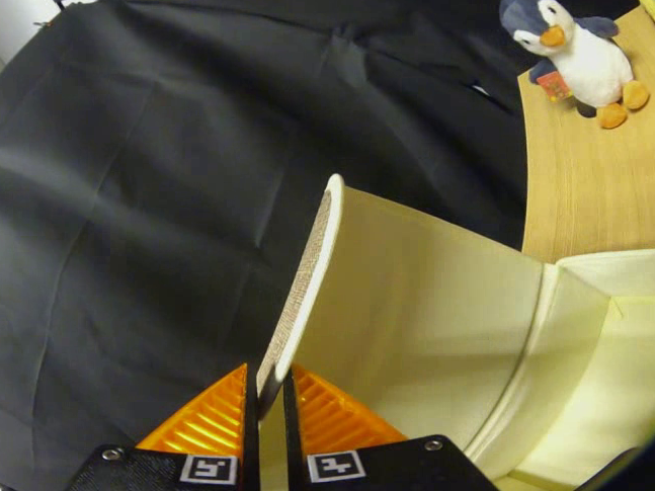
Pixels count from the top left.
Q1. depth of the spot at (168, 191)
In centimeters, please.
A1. 69.3cm

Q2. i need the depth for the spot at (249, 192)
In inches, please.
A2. 28.7in

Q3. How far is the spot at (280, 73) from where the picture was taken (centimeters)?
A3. 73.1cm

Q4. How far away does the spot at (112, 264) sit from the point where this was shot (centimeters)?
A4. 64.3cm

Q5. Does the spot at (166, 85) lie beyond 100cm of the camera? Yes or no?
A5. No

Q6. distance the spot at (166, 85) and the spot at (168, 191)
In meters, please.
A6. 0.354m

